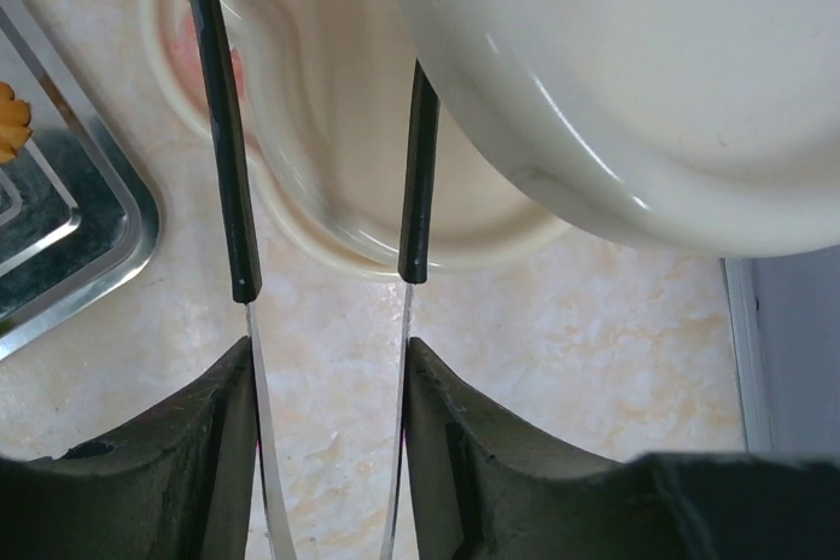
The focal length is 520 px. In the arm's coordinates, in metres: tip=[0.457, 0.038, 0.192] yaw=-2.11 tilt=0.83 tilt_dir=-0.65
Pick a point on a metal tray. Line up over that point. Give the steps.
Metal tray: pixel (33, 231)
Where the gripper would land: (305, 296)
Error right in the image ≈ -0.154 m
Error up in the image ≈ 0.037 m
Image right, in the arm's axes = (cos(yaw), sin(yaw)) = (cos(-2.11), sin(-2.11)) = (-0.513, -0.858)
Image up, in the arm's axes = (-sin(yaw), cos(yaw)) = (0.858, -0.513)
Move = error right × image right + error up × image up = -0.154 × (-0.513, -0.858) + 0.037 × (0.858, -0.513) = (0.111, 0.113) m
Goal = tip + move = (0.457, 0.038) + (0.111, 0.113) = (0.568, 0.151) m
Distance to move = √(0.111² + 0.113²) = 0.158 m
Lined up before the move (within 0.02 m)? 0.158 ≥ 0.02, so no
